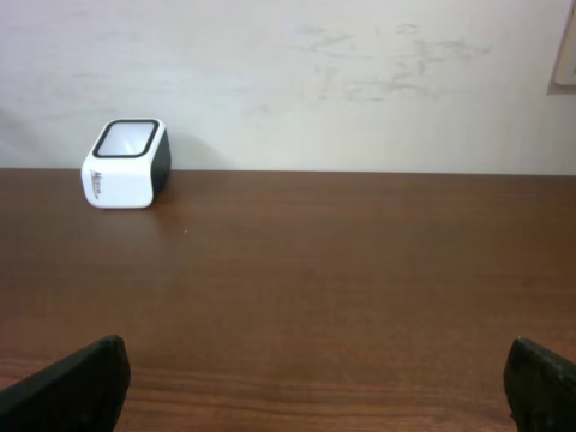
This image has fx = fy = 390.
Given the spot at (385, 343) and the spot at (201, 112), return the one closer to the camera. the spot at (385, 343)
Tell me: the spot at (343, 273) or the spot at (555, 219), which is nearer the camera? the spot at (343, 273)
How far away does the spot at (382, 246) sit from the point where this was shot? No need to be exact. Spell it out. four hundred thirty-seven millimetres
Work out how far the spot at (343, 273) is from the spot at (555, 219). No need to be exact. Spell it out. three hundred one millimetres
Is the spot at (59, 270) or is the spot at (411, 347) the farther one from the camera? the spot at (59, 270)
What distance separates the spot at (411, 347) from the spot at (201, 112)? No need to be exact. Spell it out. four hundred fifty-nine millimetres
Judging from the image, how far is the spot at (382, 246) from the spot at (385, 343)? No need to be exact. Spell it out. one hundred forty-five millimetres
